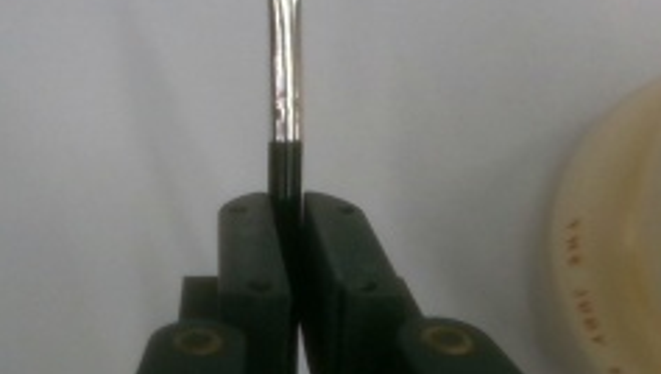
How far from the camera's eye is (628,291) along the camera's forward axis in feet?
0.504

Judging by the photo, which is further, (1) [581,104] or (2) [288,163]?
(1) [581,104]

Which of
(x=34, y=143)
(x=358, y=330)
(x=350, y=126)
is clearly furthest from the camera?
(x=350, y=126)

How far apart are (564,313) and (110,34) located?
0.154 metres

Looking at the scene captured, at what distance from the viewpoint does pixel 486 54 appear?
0.193m

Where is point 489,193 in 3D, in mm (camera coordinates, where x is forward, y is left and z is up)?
(187, -45, -2)

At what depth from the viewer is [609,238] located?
15.6cm

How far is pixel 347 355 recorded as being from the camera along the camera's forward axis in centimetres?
7.3

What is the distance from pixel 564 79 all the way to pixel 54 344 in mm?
168

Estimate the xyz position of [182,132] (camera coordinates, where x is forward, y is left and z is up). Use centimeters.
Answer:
(16.9, 4.2, 1.6)

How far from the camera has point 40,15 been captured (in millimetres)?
165

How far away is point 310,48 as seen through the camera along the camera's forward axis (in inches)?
7.14

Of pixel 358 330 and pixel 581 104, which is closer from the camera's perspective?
pixel 358 330

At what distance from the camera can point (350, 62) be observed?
0.183 meters

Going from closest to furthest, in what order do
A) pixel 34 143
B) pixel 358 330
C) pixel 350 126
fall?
pixel 358 330 → pixel 34 143 → pixel 350 126

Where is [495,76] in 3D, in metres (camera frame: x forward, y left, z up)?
(0.193, -0.048, 0.033)

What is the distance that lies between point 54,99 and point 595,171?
145 millimetres

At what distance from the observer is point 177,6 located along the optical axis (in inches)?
6.85

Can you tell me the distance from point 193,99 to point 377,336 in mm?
116

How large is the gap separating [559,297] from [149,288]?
0.118 metres

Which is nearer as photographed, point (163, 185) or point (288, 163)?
point (288, 163)

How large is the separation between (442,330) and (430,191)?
111 millimetres

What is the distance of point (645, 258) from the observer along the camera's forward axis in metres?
0.145
